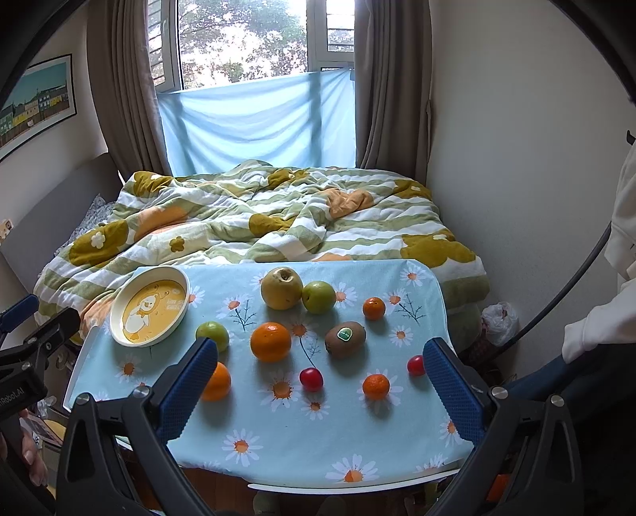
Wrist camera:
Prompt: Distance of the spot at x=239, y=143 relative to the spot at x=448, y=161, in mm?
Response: 1278 millimeters

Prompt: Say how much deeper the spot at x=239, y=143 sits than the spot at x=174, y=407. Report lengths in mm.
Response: 1335 millimeters

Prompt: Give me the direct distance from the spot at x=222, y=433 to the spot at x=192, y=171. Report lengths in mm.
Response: 1739 millimeters

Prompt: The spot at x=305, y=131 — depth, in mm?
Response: 1385 millimeters

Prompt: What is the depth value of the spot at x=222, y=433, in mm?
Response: 257 millimeters

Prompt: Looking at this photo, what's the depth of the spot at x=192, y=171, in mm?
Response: 1491 millimeters

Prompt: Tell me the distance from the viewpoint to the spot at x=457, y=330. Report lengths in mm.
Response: 640 millimeters

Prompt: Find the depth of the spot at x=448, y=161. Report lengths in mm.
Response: 1010 millimeters

